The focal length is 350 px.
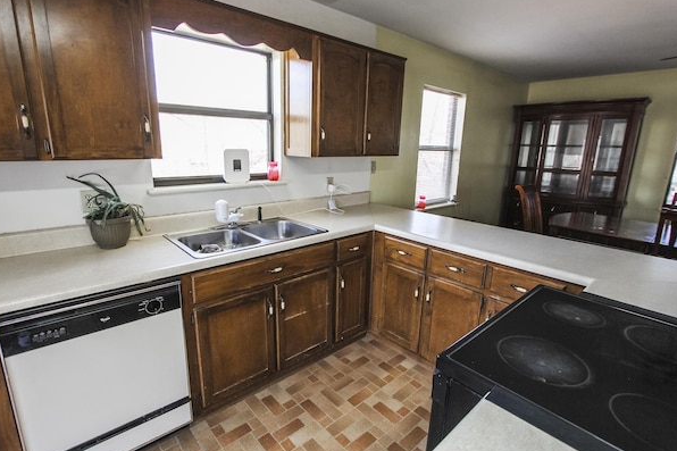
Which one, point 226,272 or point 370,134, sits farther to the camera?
point 370,134

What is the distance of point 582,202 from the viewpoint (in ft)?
14.4

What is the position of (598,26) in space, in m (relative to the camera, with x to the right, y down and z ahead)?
(2.02, -1.55, 2.75)

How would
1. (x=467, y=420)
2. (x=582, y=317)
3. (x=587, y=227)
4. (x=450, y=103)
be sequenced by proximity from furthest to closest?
(x=450, y=103)
(x=587, y=227)
(x=582, y=317)
(x=467, y=420)

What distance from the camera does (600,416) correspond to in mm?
739

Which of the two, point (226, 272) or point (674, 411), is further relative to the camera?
point (226, 272)

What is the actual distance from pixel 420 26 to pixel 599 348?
2.74m

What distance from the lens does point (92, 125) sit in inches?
60.0

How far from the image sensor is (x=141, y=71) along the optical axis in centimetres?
161

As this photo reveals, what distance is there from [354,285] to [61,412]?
1651 millimetres

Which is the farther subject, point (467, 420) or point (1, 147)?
point (1, 147)

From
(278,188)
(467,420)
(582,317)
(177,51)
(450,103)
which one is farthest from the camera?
(450,103)

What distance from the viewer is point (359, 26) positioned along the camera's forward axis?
281 centimetres

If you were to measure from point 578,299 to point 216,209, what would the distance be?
189 centimetres

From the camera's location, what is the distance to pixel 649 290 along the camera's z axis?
56.8 inches

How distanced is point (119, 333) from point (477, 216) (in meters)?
4.28

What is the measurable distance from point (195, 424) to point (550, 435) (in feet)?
5.64

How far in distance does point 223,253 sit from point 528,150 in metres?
4.61

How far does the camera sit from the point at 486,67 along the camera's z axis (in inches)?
163

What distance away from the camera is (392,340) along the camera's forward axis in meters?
2.50

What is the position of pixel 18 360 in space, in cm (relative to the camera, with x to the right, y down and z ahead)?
(-114, 48, 123)

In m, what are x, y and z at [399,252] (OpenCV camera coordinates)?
(0.41, 0.18, 2.35)

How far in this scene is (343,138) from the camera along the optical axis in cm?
249
